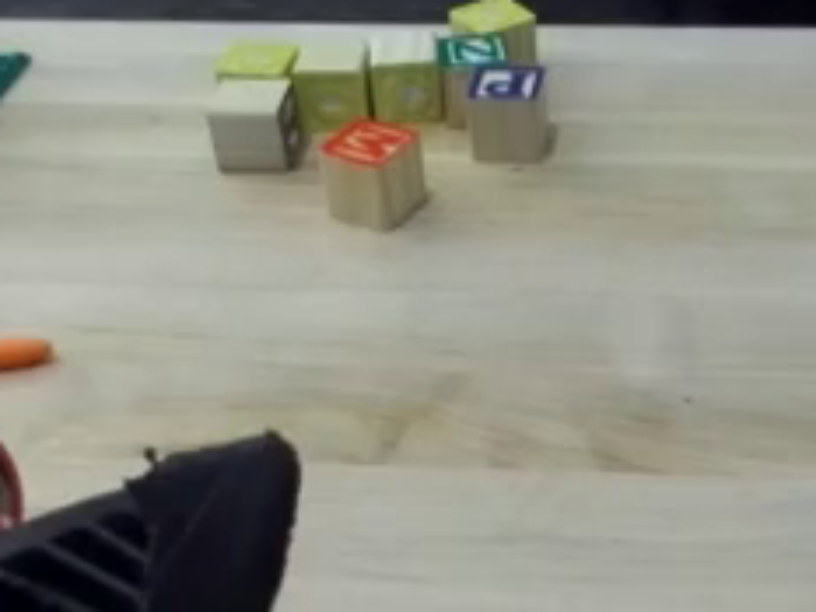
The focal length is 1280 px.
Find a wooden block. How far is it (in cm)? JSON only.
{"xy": [372, 155], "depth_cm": 49.3}
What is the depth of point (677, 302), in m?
0.468
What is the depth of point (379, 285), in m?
0.481
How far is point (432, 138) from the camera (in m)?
0.562
